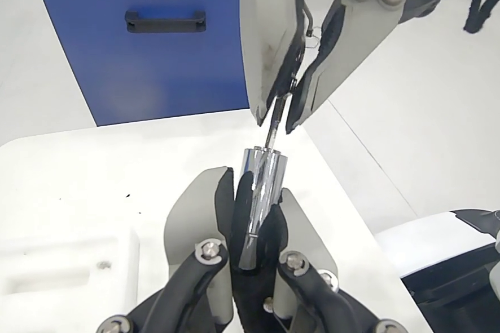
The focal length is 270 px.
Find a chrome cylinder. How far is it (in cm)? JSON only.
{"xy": [266, 163], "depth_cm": 11.6}
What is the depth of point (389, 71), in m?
2.052
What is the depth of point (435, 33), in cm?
263.0
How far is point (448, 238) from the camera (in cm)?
72.8
